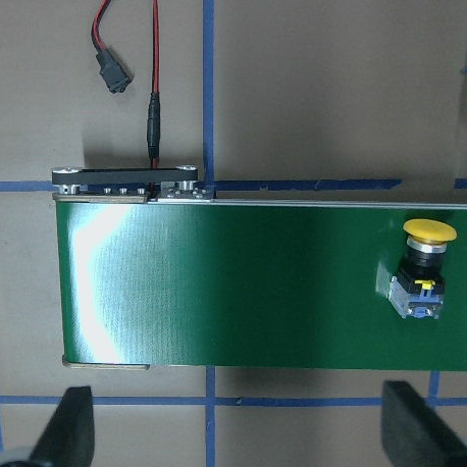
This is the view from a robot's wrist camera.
The lateral correction needed for the conveyor belt at (275, 304) is to the right.
The along-axis distance from the fingertips to the conveyor belt at (275, 304) works out to 10in.
